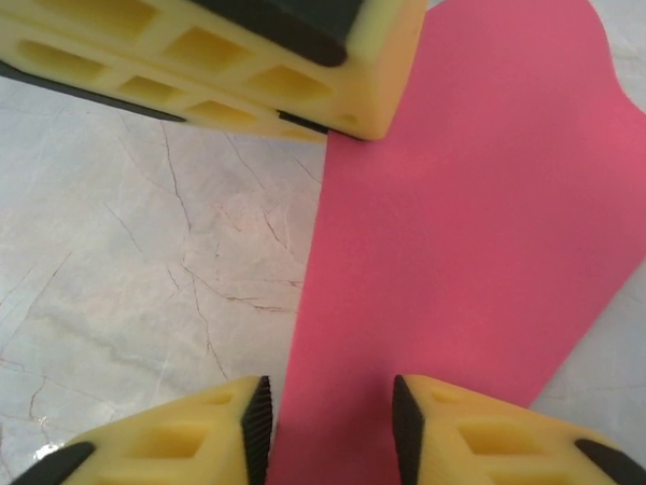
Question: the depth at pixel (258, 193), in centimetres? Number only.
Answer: 14.0

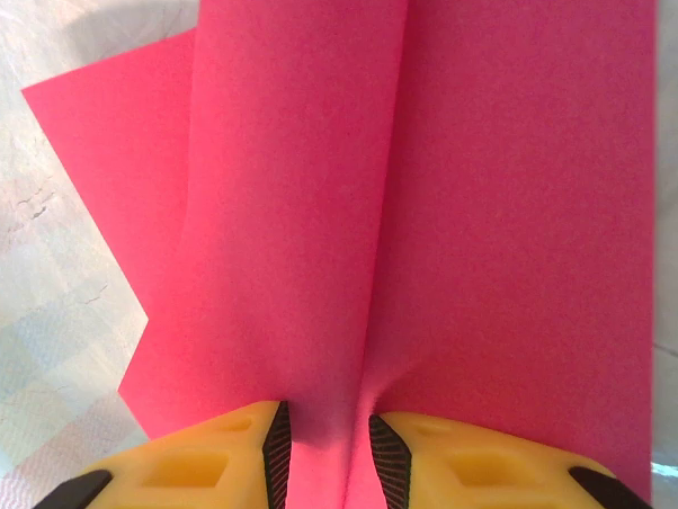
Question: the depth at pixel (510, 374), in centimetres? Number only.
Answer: 6.8

